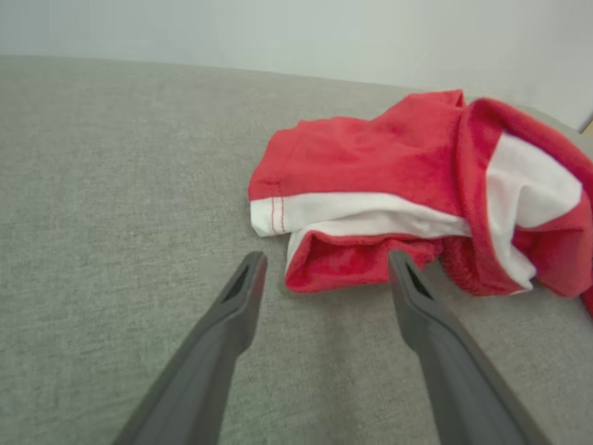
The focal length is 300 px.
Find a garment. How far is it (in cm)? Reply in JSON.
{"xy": [450, 181], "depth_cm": 12.9}
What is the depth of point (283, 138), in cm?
16.4
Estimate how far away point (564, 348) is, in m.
0.148
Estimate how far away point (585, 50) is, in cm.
83.6
